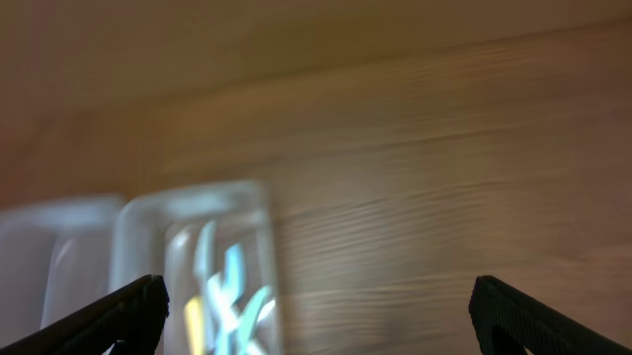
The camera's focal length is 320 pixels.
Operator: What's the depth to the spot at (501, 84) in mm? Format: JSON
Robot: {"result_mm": 507}
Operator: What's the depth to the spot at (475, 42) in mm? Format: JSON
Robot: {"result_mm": 531}
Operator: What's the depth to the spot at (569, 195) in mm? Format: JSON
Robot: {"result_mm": 442}
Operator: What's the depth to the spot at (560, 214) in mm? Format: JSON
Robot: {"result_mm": 435}
